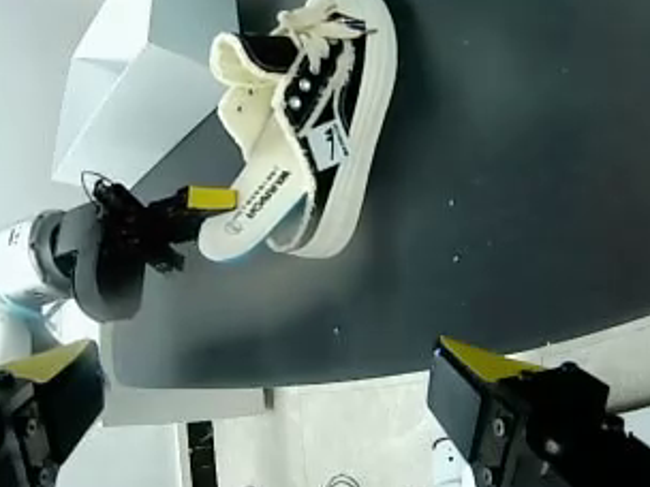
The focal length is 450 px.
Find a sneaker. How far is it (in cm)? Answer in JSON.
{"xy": [311, 86], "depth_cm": 33.7}
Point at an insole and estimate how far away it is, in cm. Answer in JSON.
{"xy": [272, 184], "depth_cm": 35.8}
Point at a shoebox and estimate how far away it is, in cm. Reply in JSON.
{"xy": [140, 82], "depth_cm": 53.4}
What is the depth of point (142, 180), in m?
0.746
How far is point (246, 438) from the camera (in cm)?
145.6
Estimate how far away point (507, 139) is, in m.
0.285
